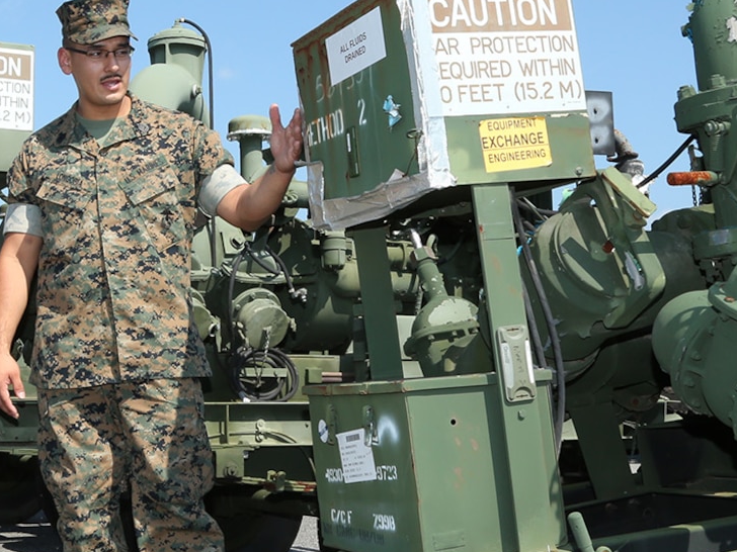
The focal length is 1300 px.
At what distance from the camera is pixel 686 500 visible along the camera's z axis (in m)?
4.50

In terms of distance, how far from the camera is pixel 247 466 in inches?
237

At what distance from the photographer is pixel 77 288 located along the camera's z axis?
3804 millimetres

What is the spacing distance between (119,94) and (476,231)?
4.19ft

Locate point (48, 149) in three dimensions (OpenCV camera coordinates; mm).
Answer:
(-987, -390, 3991)

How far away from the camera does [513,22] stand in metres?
3.38

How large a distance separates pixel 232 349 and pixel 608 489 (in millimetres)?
2856

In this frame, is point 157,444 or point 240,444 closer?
point 157,444

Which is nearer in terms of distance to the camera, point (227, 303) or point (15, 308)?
point (15, 308)

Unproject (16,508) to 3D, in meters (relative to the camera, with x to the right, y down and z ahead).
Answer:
(-2.64, 1.74, 9.58)

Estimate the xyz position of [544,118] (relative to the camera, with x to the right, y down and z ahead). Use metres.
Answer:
(0.45, -0.40, 3.39)

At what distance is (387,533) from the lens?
338 cm

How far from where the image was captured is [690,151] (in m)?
4.18

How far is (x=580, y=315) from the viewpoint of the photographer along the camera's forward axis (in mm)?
3932

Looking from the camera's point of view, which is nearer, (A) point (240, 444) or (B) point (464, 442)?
(B) point (464, 442)

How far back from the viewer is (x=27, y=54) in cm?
651

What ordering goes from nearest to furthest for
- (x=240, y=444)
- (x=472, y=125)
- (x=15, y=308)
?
1. (x=472, y=125)
2. (x=15, y=308)
3. (x=240, y=444)

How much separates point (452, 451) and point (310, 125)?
3.48 feet

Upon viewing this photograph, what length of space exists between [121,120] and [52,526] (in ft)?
20.9

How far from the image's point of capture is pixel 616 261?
3853 millimetres

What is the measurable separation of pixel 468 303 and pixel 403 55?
1.36 metres

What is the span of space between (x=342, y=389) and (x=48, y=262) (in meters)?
1.05

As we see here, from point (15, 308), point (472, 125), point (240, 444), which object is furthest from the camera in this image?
point (240, 444)
